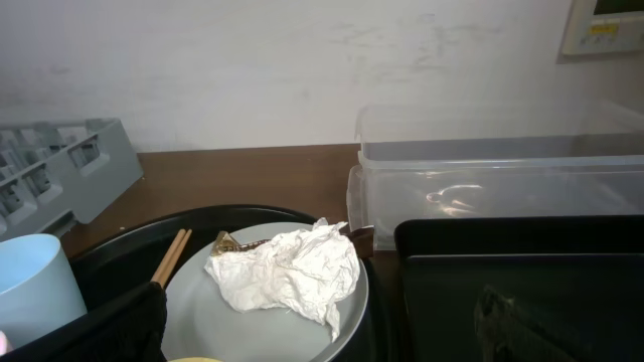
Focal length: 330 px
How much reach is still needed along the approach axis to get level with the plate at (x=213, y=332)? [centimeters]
12.9 centimeters

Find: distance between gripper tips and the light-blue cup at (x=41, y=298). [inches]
10.5 inches

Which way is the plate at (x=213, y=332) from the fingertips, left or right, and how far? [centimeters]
Left by 9.2 centimeters

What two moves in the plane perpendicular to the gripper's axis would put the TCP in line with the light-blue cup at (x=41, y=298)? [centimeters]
Left by 21.3 centimeters / down by 11.4 centimeters

